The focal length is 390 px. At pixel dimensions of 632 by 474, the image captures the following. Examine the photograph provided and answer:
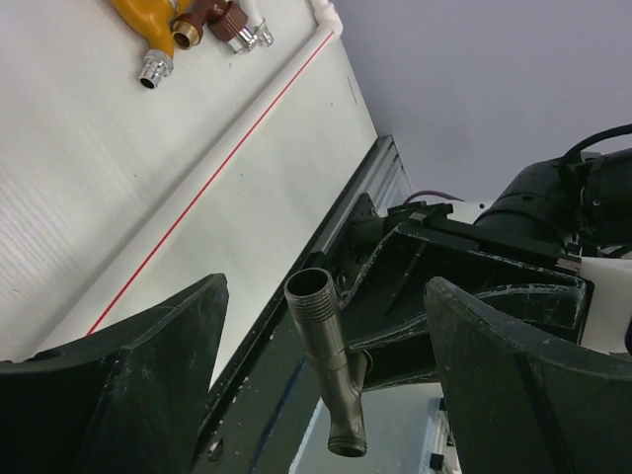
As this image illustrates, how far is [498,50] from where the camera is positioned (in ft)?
2.075

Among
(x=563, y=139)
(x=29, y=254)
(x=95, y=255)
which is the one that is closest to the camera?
(x=29, y=254)

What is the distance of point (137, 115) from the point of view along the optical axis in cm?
31.7

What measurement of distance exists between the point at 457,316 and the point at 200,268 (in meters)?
0.286

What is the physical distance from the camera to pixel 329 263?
521 mm

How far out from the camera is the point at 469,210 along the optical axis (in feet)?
1.626

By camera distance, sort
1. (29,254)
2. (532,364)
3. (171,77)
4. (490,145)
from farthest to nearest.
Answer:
(490,145) → (171,77) → (29,254) → (532,364)

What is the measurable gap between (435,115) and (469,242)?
60.6cm

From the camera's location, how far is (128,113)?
311mm

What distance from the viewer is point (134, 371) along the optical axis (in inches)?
3.12

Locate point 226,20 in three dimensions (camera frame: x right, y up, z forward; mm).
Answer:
(-95, 219, 385)

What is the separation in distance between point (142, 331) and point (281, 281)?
36.2 cm

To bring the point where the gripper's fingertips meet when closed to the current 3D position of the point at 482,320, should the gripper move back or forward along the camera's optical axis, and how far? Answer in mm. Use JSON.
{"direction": "back", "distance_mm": 51}

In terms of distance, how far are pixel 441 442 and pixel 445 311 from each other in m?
0.804

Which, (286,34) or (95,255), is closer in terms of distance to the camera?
(95,255)

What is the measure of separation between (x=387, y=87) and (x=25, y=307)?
684 millimetres

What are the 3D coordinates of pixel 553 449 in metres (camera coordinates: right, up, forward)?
(0.040, -0.036, 0.065)

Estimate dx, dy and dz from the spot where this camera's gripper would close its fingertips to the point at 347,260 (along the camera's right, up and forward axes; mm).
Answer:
(37, -13, 411)

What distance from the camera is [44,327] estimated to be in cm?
24.2

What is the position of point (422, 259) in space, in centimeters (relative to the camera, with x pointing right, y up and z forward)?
(5.5, -1.2, 21.0)

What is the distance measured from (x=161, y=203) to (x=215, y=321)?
222 millimetres

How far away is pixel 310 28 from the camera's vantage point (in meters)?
0.582

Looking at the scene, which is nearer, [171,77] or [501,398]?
[501,398]

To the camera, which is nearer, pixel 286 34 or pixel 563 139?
pixel 286 34

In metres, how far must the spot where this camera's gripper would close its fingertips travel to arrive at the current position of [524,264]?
0.110

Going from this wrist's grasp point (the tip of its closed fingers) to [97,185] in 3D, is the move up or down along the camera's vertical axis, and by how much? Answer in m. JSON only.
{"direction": "up", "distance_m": 0.058}

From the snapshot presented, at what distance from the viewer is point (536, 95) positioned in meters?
0.645
